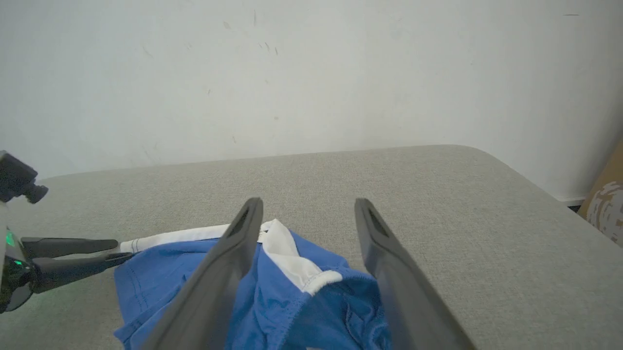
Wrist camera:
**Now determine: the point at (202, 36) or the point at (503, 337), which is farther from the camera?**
The more distant is the point at (202, 36).

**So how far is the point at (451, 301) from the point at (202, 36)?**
Straight line: 63.8 centimetres.

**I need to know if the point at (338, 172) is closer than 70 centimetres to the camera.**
yes

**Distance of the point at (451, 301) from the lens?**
Its depth is about 20.5 centimetres.

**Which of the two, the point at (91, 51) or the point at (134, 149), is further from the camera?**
That's the point at (134, 149).

